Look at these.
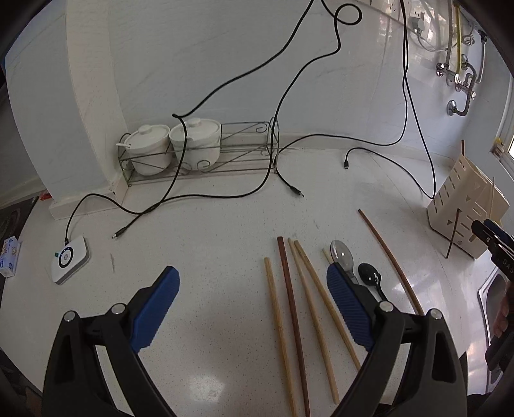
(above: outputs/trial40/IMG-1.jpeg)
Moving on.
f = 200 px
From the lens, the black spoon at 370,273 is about 241 millimeters away.
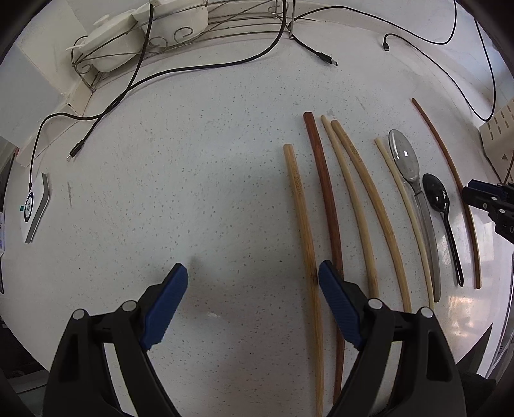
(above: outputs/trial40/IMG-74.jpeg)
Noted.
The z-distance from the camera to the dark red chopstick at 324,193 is 133 millimeters.
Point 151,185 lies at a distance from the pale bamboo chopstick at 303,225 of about 121 millimeters.
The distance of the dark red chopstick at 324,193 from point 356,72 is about 173 millimeters.
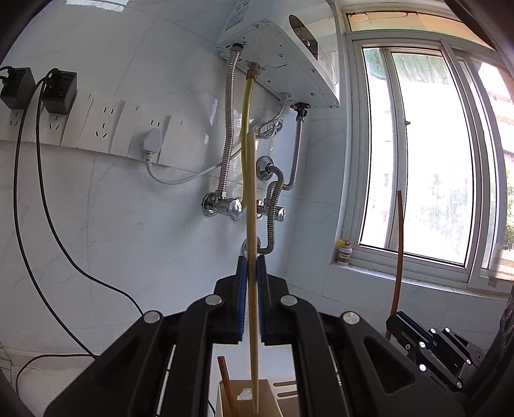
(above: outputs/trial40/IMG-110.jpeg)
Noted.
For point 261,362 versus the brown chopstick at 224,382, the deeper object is point 261,362.
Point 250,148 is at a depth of 136 millimeters.
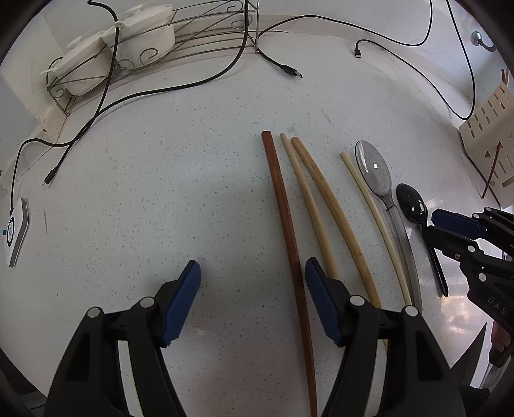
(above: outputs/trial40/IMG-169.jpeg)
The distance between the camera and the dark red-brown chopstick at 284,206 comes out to 135 millimeters.
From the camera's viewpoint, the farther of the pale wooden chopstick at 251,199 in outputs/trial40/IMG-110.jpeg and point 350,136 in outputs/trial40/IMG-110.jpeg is point 350,136 in outputs/trial40/IMG-110.jpeg.
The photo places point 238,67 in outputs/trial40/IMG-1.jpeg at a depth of 302 millimeters.
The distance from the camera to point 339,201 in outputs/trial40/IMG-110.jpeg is 578 millimeters.
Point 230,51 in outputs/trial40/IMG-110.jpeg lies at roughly 280 millimeters from the camera.
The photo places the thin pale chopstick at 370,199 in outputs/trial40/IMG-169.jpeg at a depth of 137 millimeters.
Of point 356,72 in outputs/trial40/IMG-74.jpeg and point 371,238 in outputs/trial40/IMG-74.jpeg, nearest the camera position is point 371,238 in outputs/trial40/IMG-74.jpeg.
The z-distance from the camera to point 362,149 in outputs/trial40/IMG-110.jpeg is 597 millimeters.
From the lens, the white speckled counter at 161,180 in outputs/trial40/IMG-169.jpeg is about 142 millimeters away.
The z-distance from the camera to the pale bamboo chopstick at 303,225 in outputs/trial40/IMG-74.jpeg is 131 millimeters.
